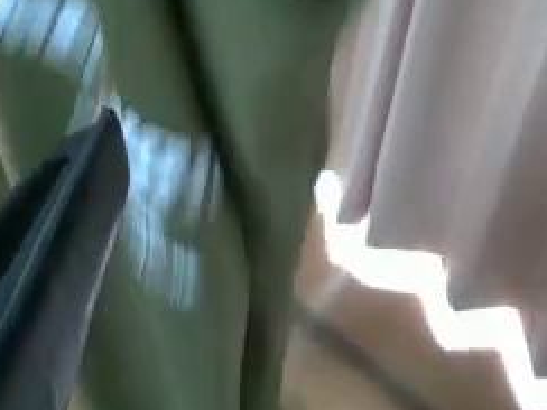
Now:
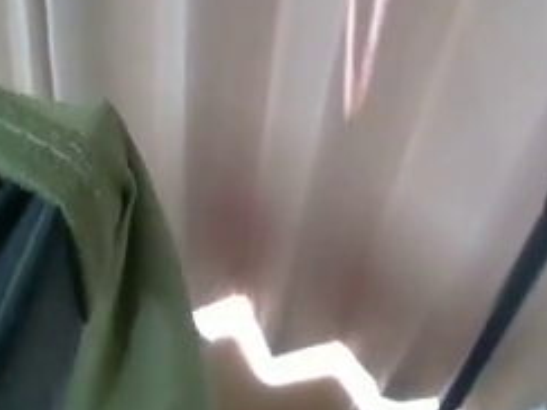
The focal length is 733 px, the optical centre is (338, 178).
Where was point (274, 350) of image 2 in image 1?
[538, 372]
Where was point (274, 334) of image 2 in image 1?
[543, 358]
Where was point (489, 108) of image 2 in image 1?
out of view
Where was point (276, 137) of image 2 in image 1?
out of view
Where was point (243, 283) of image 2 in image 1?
[521, 296]
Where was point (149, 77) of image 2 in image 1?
[490, 85]
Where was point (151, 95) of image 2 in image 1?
[487, 102]
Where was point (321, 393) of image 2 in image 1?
out of view
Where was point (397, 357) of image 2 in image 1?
out of view
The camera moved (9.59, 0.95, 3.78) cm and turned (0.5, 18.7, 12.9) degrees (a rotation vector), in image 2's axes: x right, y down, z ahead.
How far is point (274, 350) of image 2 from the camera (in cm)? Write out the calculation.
In image 1: (538, 372)
Lens distortion: small
Corrected for the turn = (538, 372) rotated by (-0.5, -18.7, -12.9) degrees = (333, 349)
Parallax in x = 333 − 274 = 59 px
Pixels from centre = 333 − 338 = -5 px
Depth = (focal length × move right − pixels from centre × move ahead) ÷ parallax = (733 × 9.59 − (-5) × 3.78) ÷ 59 = (7029.47 − (-18.9)) ÷ 59 = 7048.37 ÷ 59 = 119.5 cm
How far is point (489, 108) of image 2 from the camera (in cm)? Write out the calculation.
In image 1: out of view, so can't triangulate
Estimated depth ≈ 85.3 cm
